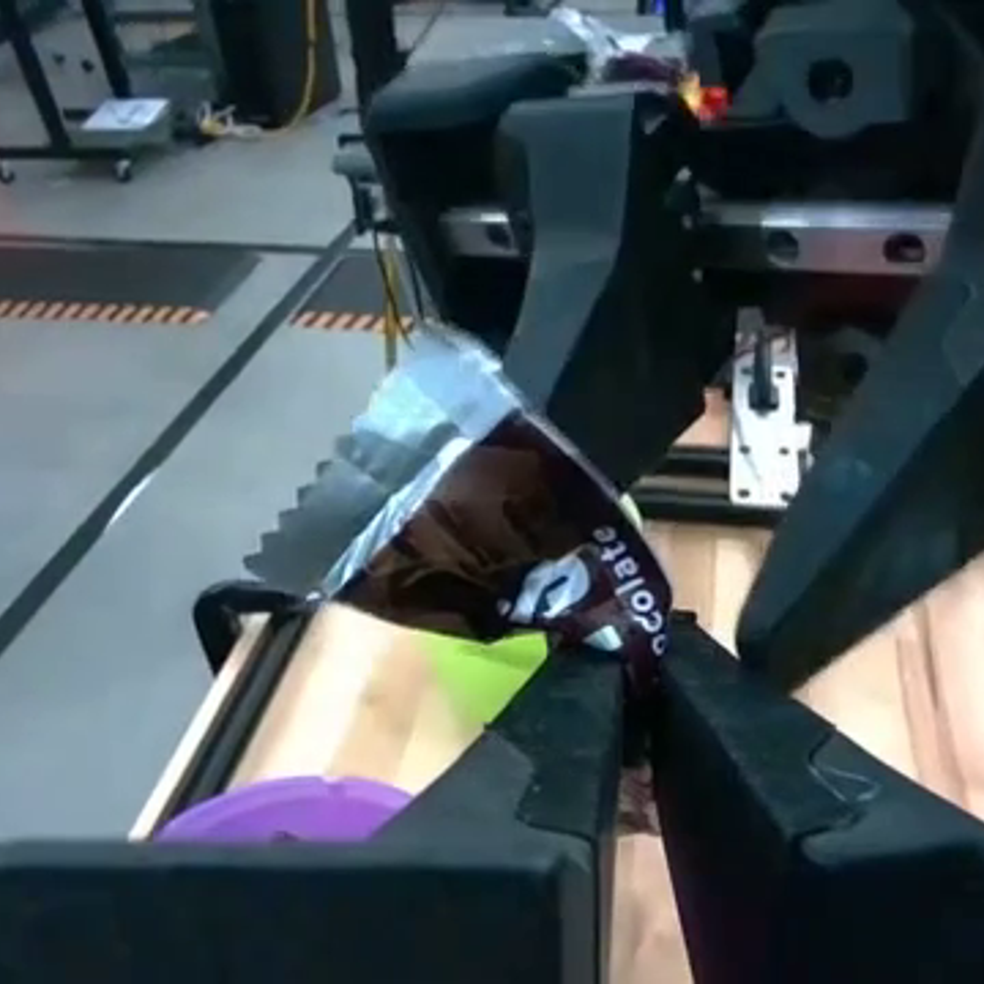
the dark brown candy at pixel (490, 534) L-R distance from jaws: left: 16 mm
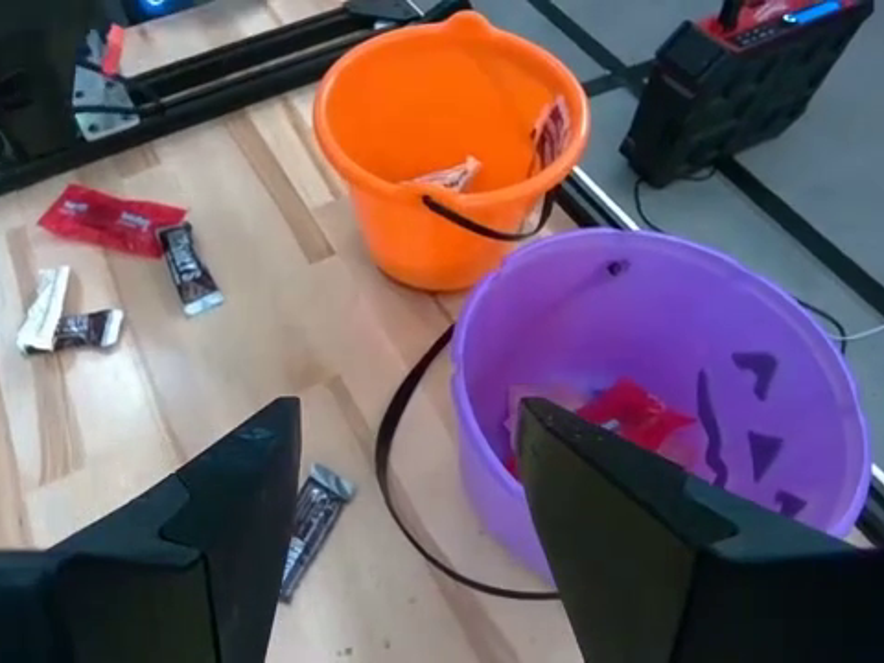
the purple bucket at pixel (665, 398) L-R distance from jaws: right: 176 mm
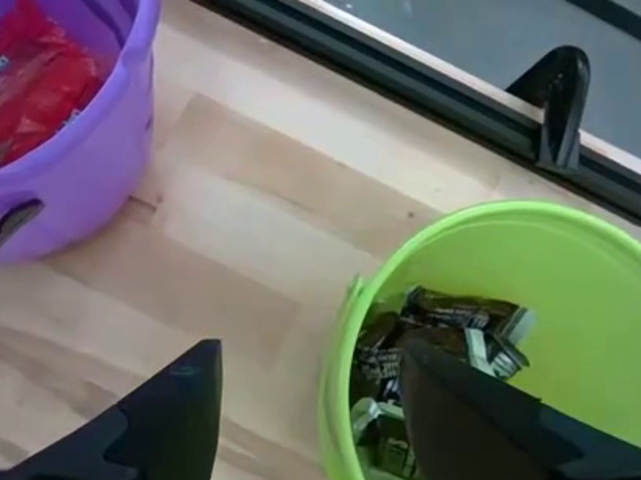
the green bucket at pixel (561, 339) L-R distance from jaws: right: 132 mm
